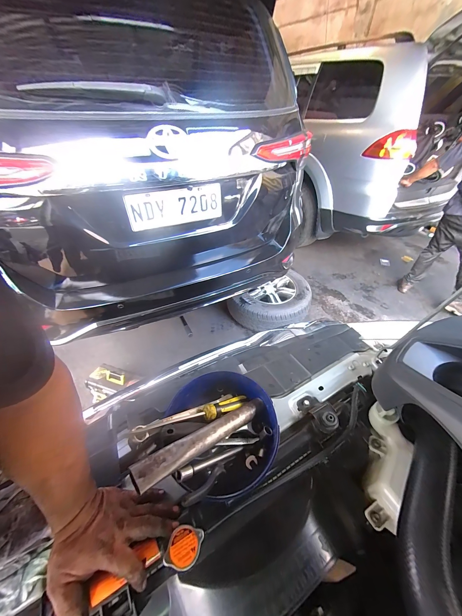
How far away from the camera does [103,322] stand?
1042 mm

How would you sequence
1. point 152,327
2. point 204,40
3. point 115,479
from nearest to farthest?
point 115,479, point 204,40, point 152,327

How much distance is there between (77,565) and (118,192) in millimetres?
899

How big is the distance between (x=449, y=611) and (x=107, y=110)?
1.248 m

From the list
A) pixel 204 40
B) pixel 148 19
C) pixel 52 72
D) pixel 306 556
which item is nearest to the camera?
pixel 306 556

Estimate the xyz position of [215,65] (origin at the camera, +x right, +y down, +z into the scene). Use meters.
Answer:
(-0.056, -0.875, 0.813)

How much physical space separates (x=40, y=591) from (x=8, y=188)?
93.8cm

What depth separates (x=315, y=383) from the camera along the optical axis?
1.750 ft

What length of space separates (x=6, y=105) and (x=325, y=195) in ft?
7.361

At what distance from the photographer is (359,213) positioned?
6.713 ft

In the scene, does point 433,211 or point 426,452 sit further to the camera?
point 433,211

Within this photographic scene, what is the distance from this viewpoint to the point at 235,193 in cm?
97.4

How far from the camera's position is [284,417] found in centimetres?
47.5

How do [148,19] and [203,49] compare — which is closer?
[148,19]

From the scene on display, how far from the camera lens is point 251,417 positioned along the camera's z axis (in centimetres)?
41.9

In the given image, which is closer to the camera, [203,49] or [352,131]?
[203,49]

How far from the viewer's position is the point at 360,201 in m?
2.003

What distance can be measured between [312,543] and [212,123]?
1.216m

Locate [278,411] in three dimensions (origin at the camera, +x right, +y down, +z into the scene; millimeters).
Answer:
(103, 222, 485)

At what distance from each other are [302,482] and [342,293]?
7.212ft

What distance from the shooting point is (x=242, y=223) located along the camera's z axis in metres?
1.875

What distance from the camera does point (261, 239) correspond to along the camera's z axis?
4.615 feet

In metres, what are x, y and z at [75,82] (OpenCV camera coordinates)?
(-0.429, -0.621, 0.623)
